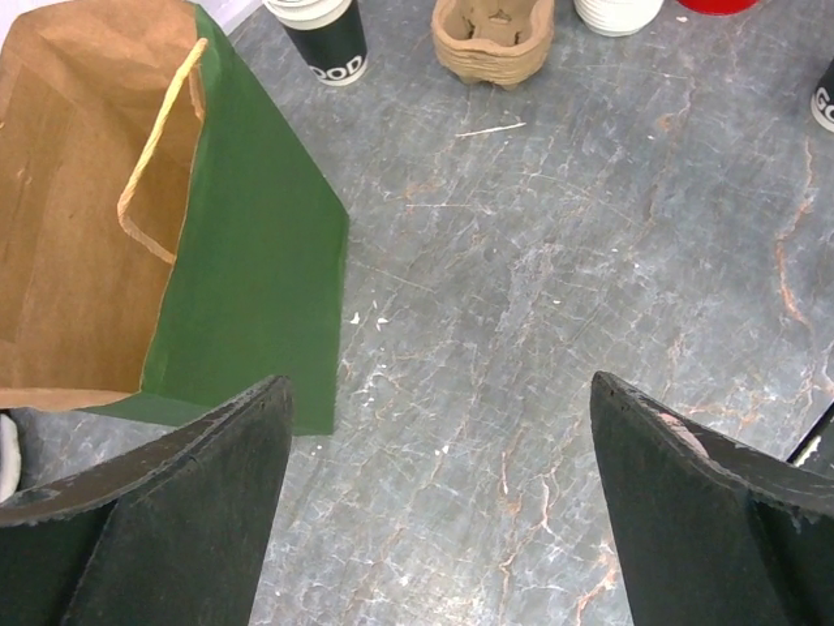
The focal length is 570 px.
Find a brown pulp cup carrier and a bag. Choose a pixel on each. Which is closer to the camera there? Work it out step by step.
Brown pulp cup carrier: pixel (493, 33), depth ≈ 54.8 cm
Bag: pixel (209, 209), depth ≈ 28.1 cm
Depths: 28.1 < 54.8
Closer: bag
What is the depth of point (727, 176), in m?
0.524
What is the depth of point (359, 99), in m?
0.588
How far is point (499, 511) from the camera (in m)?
0.464
